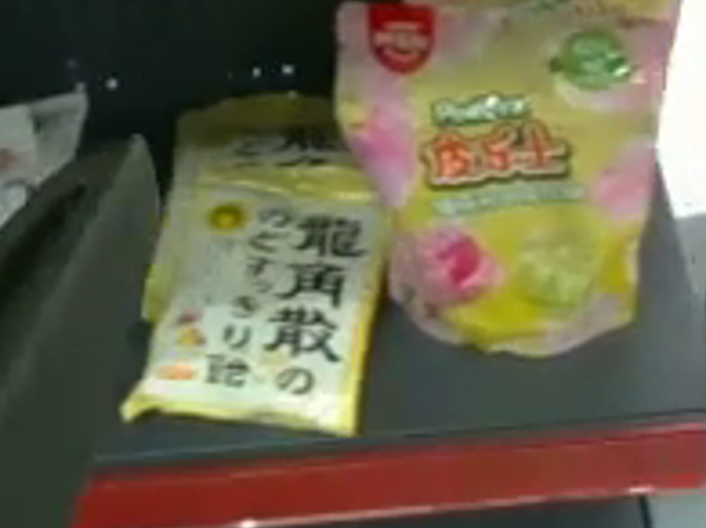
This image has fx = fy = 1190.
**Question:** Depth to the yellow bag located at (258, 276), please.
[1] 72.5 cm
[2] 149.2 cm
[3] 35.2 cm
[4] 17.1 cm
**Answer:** 1

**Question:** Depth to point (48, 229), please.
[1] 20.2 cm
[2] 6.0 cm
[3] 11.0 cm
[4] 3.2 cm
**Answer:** 3

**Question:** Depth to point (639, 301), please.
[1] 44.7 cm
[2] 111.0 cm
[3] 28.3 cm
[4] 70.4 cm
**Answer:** 4

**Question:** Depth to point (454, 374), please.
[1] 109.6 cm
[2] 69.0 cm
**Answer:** 2

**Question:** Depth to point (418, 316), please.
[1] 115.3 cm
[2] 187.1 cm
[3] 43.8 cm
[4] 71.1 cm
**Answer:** 4

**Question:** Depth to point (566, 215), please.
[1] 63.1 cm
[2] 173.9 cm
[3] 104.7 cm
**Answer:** 1

